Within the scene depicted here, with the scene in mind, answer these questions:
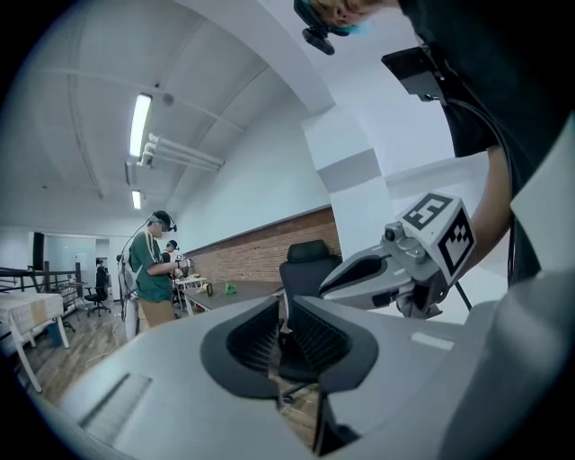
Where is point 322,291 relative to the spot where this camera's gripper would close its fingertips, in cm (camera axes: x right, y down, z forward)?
(4.4, 3.3, 6.9)

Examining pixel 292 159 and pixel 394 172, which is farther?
pixel 292 159

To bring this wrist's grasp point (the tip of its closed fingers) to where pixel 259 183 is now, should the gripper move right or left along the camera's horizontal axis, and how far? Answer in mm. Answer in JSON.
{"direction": "left", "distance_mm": 336}

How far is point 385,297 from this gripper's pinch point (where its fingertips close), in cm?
10.3

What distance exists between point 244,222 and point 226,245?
2.563 feet

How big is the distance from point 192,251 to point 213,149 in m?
2.52

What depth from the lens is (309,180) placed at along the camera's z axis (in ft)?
3.99

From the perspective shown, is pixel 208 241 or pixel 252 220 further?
pixel 208 241

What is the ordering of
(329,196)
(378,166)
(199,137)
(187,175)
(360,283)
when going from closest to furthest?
(360,283) < (378,166) < (329,196) < (199,137) < (187,175)

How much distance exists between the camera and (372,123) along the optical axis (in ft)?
2.80

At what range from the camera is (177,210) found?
14.001ft

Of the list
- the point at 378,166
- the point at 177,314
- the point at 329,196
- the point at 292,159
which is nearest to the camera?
the point at 378,166

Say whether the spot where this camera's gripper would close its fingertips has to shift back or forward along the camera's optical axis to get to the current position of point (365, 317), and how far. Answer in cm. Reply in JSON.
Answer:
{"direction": "back", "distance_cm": 4.9}

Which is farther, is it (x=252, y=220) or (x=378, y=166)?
(x=252, y=220)

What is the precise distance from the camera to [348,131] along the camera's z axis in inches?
31.62

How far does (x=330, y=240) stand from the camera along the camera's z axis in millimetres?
1229

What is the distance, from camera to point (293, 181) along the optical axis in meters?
1.32

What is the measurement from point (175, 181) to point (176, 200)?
1090mm

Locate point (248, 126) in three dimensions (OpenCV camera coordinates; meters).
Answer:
(-0.614, -1.704, 1.883)

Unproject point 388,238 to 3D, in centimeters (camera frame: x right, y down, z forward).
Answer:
(14.1, 1.2, 16.2)

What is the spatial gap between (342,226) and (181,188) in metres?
4.03

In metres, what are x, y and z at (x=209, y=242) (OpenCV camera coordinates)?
(-1.439, 0.231, 2.387)

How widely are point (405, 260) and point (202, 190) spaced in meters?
3.44

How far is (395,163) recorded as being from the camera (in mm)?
774

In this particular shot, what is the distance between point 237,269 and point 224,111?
2.44 m

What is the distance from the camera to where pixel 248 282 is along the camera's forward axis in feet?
5.66

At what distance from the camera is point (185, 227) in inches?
136.71
